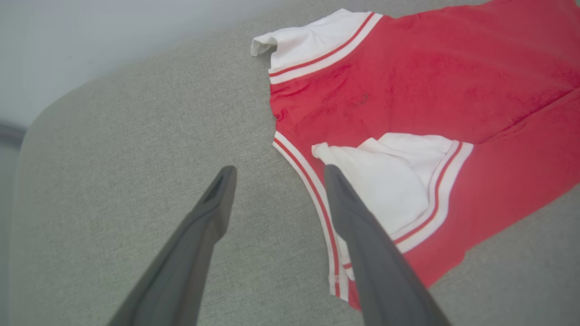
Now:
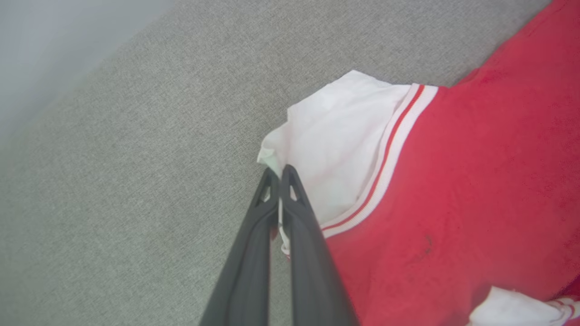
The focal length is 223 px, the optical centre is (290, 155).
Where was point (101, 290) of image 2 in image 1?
[170, 157]
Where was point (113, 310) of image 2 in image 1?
[173, 172]
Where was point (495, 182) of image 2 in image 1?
[490, 144]
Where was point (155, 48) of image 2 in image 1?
[257, 24]
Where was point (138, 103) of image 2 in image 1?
[237, 51]
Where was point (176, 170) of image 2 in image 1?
[252, 91]
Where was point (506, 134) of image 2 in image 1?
[501, 113]
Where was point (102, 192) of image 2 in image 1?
[195, 96]
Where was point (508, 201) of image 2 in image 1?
[501, 160]
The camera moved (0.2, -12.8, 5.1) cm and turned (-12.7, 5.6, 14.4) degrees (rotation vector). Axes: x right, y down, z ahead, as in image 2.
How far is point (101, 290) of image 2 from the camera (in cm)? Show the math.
In image 1: (170, 157)
Lens distortion: too large to triangulate
Depth by eye ~ 17.7 cm
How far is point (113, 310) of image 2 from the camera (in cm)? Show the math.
In image 1: (173, 172)
Lens distortion: too large to triangulate
Depth by eye ~ 17.4 cm
